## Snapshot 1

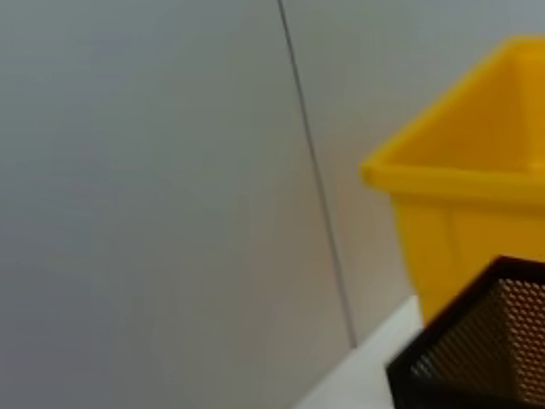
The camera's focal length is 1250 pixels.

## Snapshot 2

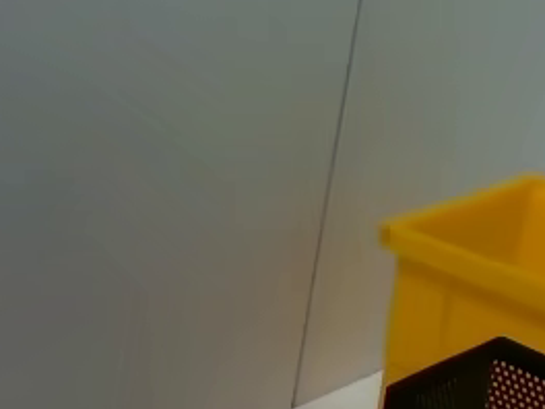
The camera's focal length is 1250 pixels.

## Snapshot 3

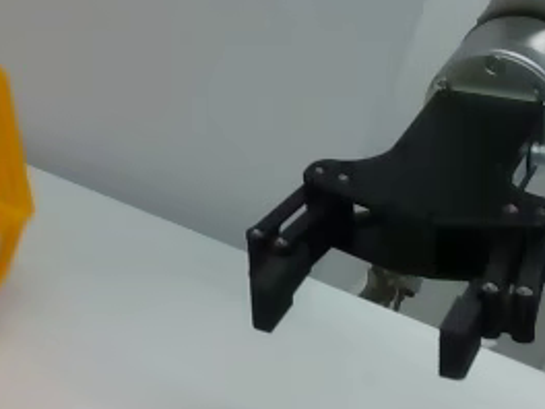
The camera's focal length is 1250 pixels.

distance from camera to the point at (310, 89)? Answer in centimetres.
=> 88.8 centimetres
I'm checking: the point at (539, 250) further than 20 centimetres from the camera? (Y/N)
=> Y
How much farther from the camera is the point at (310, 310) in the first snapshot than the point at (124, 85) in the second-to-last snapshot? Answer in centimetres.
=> 11.8 centimetres
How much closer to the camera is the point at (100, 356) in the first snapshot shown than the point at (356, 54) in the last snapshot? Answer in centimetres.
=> 41.1 centimetres
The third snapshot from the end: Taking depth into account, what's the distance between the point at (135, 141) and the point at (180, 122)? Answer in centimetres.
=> 2.6 centimetres
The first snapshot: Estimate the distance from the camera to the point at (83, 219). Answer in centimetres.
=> 45.5 centimetres
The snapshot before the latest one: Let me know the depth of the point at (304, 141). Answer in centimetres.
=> 55.1 centimetres
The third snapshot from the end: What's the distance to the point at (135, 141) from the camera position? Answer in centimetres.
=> 47.1 centimetres
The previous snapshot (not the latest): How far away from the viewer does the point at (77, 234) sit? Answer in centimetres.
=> 45.7 centimetres
